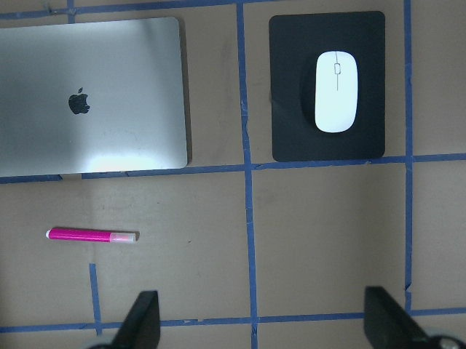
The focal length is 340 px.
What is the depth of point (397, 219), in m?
0.51
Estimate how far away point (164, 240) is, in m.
0.52
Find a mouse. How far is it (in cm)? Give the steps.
Pixel: (336, 68)
Edge pixels: (335, 132), (337, 51)
Apparent size = sqrt((337 - 335)**2 + (132 - 51)**2) = 81 px
True size ~ 11.2 cm
Distance = focal length * true size / apparent size = 340 * 11.2 / 81 = 47.0 cm
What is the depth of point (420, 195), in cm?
50.7
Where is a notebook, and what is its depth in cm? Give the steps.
Pixel: (92, 102)
Edge pixels: (85, 23), (94, 172)
Apparent size = sqrt((94 - 85)**2 + (172 - 23)**2) = 149 px
True size ~ 21.3 cm
Distance = focal length * true size / apparent size = 340 * 21.3 / 149 = 48.6 cm
